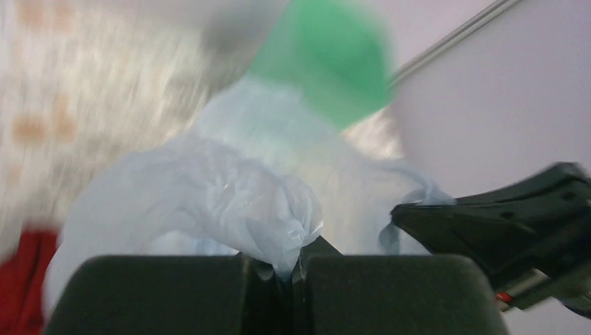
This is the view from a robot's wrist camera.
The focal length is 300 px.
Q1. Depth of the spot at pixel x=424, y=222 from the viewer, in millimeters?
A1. 230 millimeters.

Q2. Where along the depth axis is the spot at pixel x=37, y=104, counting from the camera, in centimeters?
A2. 45.0 centimeters.

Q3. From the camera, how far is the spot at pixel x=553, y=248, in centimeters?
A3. 18.6 centimeters.

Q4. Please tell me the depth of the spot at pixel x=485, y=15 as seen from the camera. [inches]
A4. 29.8 inches.

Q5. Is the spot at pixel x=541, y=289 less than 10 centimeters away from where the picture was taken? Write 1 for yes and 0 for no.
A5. 0

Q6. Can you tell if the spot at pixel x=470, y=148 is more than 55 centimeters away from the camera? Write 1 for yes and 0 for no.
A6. 1

